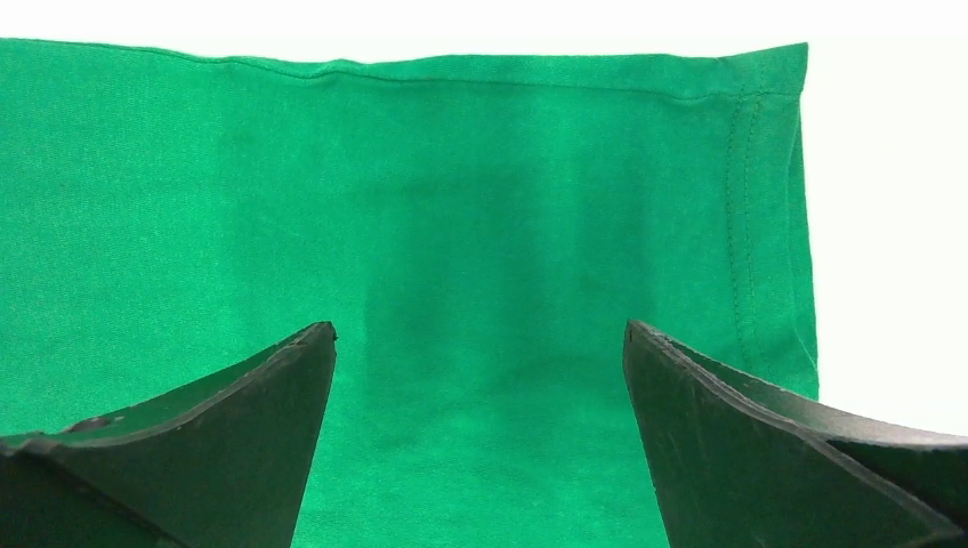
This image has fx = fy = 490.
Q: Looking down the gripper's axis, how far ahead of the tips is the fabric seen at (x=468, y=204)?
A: 4.8 centimeters
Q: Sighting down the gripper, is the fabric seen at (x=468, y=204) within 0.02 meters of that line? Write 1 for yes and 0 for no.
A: 1
